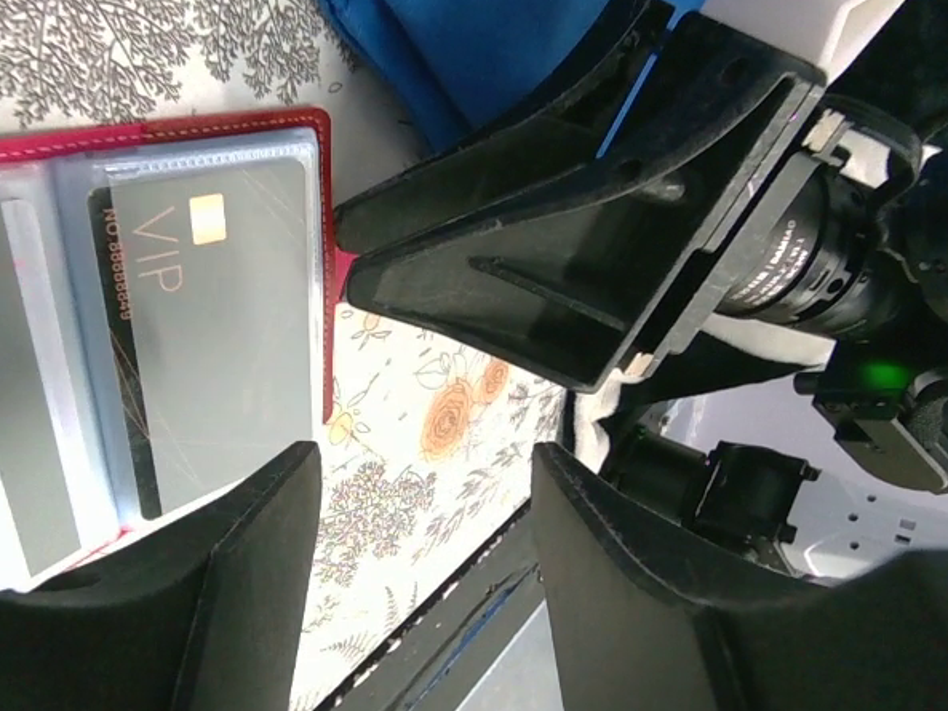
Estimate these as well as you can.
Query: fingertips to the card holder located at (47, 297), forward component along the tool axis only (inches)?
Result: Something like 0.7 in.
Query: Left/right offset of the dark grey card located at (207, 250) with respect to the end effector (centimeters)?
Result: It's 5.2 cm left.
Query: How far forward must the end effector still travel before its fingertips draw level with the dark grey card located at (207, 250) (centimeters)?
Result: 4.2 cm from the fingertips.
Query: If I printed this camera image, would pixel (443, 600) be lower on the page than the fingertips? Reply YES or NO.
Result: YES.
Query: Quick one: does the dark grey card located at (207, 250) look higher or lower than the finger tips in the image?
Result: The dark grey card located at (207, 250) is higher in the image.
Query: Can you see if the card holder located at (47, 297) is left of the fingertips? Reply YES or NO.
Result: YES
